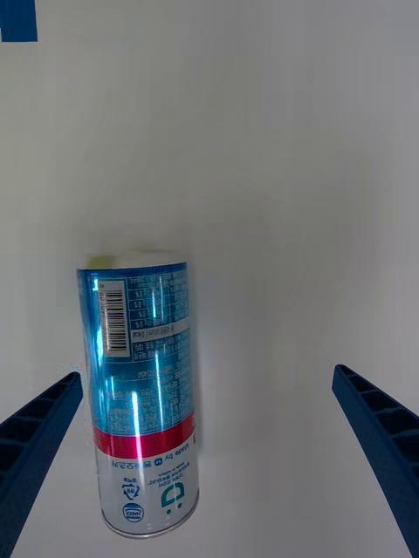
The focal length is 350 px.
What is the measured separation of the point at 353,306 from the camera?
196mm

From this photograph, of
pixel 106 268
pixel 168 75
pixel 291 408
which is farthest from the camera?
pixel 291 408

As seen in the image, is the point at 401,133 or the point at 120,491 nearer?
the point at 120,491

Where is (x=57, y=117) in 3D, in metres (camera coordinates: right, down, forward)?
(-0.080, -0.088, 0.183)

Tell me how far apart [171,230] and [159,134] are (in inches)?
2.03

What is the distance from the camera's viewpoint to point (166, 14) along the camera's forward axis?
17.6cm

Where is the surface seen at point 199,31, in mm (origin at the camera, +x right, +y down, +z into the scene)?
(-3, -131, 177)

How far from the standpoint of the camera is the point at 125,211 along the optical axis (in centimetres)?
18.9

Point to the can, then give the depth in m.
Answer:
[140,401], 0.150 m

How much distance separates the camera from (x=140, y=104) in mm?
182

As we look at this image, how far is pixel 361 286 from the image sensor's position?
19.4 cm

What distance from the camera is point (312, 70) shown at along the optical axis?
18.0cm

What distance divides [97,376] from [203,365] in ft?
0.223

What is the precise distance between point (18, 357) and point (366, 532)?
0.240 m

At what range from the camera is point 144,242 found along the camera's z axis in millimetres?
191

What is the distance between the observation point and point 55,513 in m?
0.212

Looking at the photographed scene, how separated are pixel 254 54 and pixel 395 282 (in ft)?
0.481

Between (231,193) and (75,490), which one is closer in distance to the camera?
(231,193)
